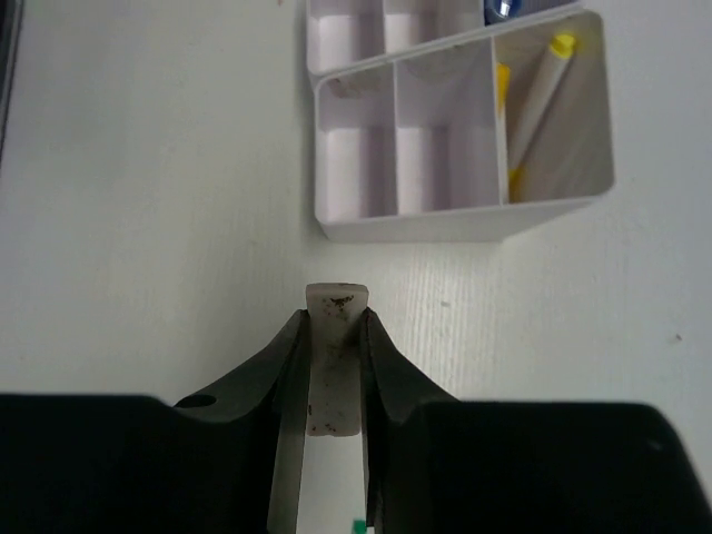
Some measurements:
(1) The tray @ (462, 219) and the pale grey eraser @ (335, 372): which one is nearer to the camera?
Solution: The pale grey eraser
